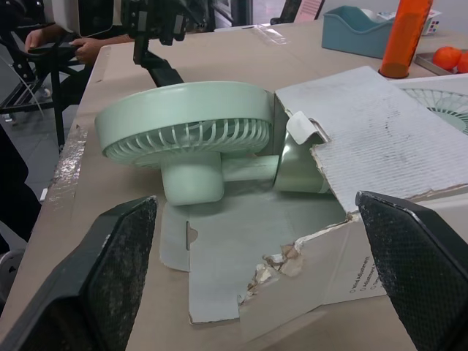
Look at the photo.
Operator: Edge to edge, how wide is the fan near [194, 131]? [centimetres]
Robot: Close to 12.1 centimetres.
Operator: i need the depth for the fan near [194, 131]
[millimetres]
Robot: 182 millimetres or so.
